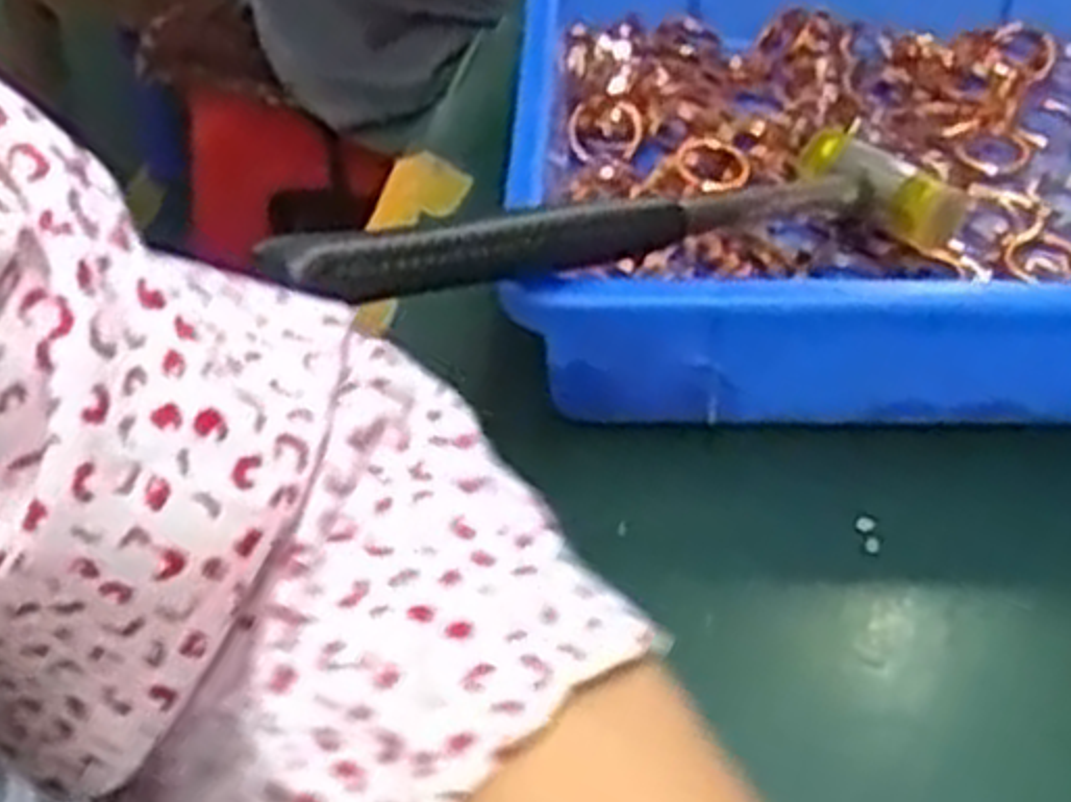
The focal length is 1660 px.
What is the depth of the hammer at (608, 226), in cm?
49.5
